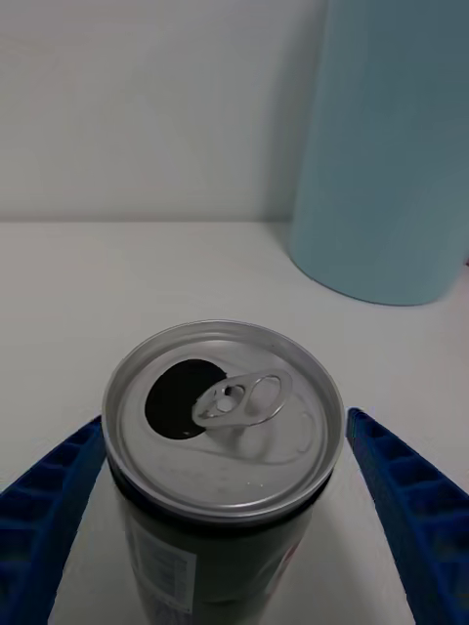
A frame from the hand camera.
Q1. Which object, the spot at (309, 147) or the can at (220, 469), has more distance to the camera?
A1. I'd go with the spot at (309, 147).

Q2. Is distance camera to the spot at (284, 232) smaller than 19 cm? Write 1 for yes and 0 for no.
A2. 0

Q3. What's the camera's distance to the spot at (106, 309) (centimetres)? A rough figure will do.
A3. It's 27 cm away.

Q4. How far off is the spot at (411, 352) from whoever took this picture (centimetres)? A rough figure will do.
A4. It's about 26 cm away.

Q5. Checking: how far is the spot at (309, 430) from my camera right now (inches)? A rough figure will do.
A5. The depth is 3 in.

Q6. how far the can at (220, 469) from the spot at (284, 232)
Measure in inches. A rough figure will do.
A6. Looks like 13 in.

